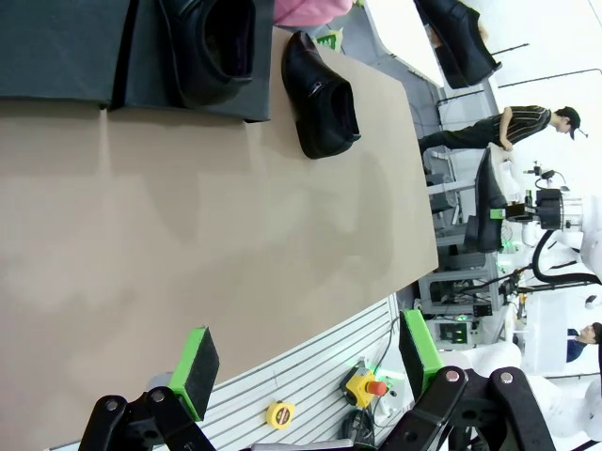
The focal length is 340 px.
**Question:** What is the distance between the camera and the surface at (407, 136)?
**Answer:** 95.5 cm

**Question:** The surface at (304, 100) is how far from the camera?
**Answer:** 58.2 cm

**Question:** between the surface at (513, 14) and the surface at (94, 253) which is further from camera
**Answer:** the surface at (513, 14)

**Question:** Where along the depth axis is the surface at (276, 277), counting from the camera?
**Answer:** 53.1 cm

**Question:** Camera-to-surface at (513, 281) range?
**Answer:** 260.8 cm

